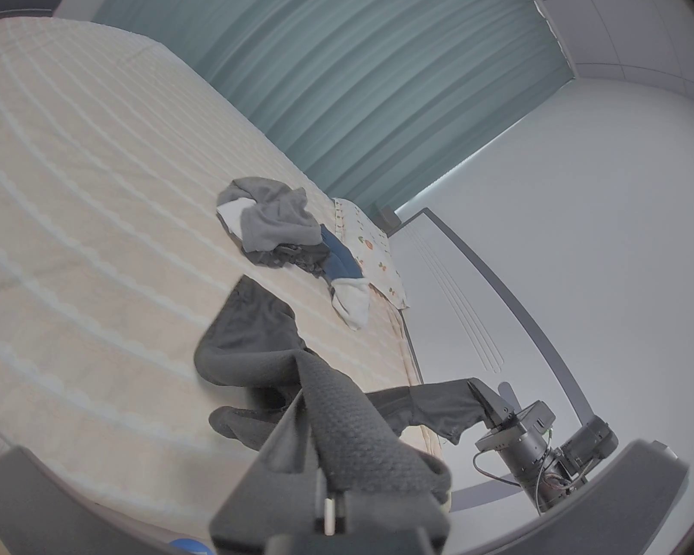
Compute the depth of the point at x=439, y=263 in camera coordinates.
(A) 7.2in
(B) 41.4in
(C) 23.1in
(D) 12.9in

B

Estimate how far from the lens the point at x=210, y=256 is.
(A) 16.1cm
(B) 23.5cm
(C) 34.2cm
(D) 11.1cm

C

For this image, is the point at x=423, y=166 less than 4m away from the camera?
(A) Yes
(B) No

A

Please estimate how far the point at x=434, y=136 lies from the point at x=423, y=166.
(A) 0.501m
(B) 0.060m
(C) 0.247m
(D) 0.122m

C

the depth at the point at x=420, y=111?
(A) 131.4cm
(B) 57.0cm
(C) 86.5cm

A

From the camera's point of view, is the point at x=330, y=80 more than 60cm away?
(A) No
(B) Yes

B

